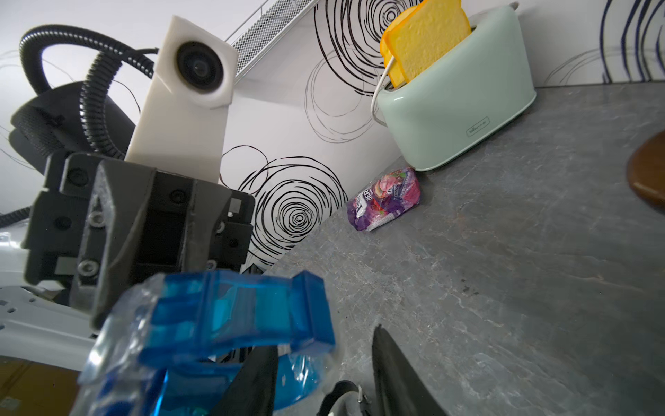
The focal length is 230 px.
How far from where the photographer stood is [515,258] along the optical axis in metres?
0.27

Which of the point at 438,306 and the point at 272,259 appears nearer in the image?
the point at 438,306

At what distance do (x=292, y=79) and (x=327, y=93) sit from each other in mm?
87

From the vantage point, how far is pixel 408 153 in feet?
1.48

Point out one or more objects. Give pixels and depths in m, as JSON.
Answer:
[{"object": "blue watch", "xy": [230, 313], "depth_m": 0.065}]

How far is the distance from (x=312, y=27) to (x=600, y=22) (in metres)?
0.48

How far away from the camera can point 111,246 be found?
0.09 meters

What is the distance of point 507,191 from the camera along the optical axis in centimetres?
32.8

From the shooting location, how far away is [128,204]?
97 millimetres

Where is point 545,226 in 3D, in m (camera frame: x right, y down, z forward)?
(0.254, 0.021, 0.267)

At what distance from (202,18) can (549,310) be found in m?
0.68

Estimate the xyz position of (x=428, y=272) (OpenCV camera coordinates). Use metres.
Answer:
(0.142, 0.084, 0.320)

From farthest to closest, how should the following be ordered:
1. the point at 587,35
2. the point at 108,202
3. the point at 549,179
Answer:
1. the point at 587,35
2. the point at 549,179
3. the point at 108,202

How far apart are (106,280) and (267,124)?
1.703ft

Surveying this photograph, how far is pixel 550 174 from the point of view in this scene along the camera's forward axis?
0.30 meters

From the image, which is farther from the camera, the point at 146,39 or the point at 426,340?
the point at 146,39

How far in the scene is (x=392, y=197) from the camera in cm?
42.8

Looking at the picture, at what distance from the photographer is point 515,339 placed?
0.716 ft
